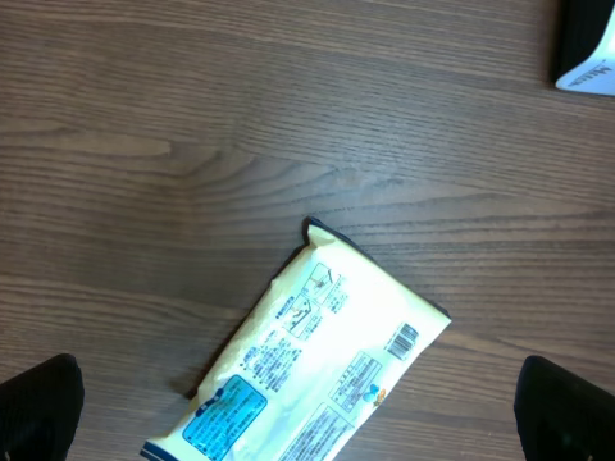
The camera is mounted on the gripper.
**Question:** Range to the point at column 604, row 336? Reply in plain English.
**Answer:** The camera is 14.6 inches from the point at column 604, row 336.

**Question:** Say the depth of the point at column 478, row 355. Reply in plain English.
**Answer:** 14.2 inches from the camera.

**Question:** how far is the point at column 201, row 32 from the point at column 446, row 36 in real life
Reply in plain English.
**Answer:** approx 7.7 inches

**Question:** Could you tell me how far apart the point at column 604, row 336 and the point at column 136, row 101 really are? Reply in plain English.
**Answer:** Around 17.4 inches.

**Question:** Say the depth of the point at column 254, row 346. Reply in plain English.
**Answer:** 12.6 inches, roughly.

